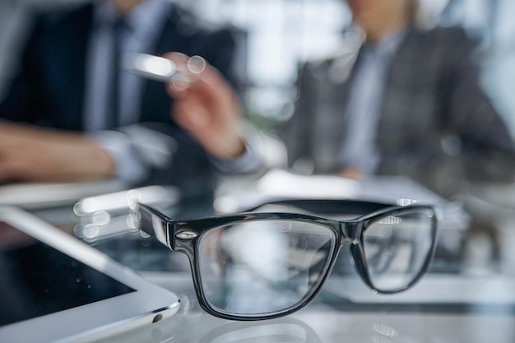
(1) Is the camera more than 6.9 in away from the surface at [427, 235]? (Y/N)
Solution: Y
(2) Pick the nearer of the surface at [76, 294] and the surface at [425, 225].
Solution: The surface at [76, 294]
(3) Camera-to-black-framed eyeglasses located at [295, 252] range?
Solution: 11.1 in
